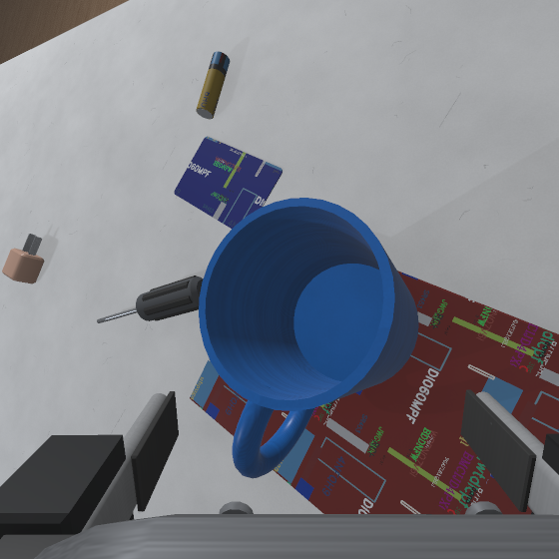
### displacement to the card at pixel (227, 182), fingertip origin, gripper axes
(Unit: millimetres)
left 53 mm; up 75 mm; forward 174 mm

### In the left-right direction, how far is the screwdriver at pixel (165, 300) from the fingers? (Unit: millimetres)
left 91 mm

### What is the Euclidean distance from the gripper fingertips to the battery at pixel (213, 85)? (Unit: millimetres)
262 mm

